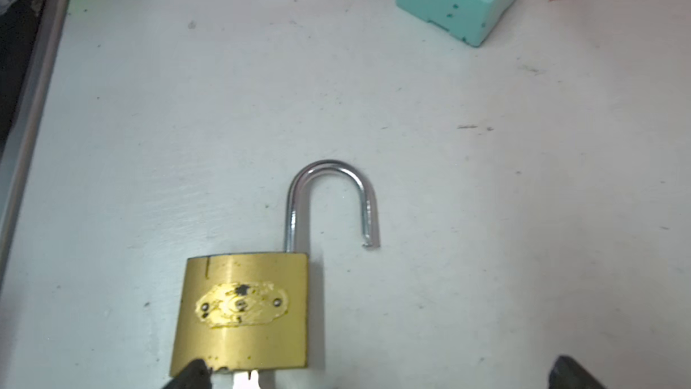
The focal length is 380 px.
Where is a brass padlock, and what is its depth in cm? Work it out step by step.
Location: (243, 310)
Edge pixels: (187, 262), (306, 324)
Size in the image = √((306 - 187)² + (324 - 262)²) = 134 px
Physical size ≈ 5.2 cm
Distance from the camera = focal length · physical size / size in the image = 380 · 5.2 / 134 = 14.7 cm
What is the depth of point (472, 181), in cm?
18.3
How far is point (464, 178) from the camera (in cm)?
18.3
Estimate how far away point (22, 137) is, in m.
0.187
